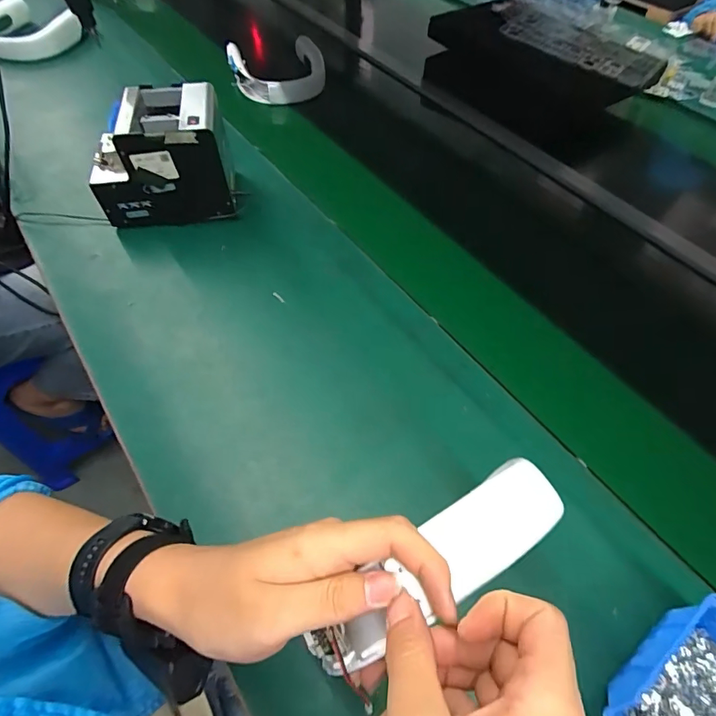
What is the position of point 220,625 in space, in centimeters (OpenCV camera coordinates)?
(-6.9, 13.5, 22.6)

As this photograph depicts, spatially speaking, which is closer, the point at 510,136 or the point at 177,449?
the point at 177,449

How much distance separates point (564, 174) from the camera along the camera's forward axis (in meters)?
0.823

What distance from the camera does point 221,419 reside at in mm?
524

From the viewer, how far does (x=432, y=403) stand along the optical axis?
523 millimetres

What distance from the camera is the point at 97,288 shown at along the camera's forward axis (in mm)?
619

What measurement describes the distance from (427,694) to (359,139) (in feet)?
4.294

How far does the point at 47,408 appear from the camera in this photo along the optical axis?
1008 mm

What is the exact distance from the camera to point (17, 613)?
313mm

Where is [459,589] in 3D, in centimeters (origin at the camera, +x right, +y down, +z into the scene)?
(5.4, 12.3, 23.4)

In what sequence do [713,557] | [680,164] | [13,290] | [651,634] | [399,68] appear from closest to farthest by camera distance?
[651,634] < [713,557] < [13,290] < [399,68] < [680,164]

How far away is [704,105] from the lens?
0.990 meters

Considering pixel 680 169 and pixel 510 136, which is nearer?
pixel 510 136

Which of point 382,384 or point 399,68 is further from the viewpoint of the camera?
point 399,68

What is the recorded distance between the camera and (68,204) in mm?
704

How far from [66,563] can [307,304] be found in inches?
15.02

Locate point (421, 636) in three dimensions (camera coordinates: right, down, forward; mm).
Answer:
(30, 131, 209)

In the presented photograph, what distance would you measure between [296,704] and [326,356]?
0.348 m

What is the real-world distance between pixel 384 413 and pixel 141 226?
47.1 centimetres

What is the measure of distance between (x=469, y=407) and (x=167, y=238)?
0.504 metres

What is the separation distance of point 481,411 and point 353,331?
191 millimetres

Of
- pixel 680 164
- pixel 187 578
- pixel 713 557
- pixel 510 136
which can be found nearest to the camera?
pixel 187 578

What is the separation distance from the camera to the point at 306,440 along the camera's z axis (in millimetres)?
517
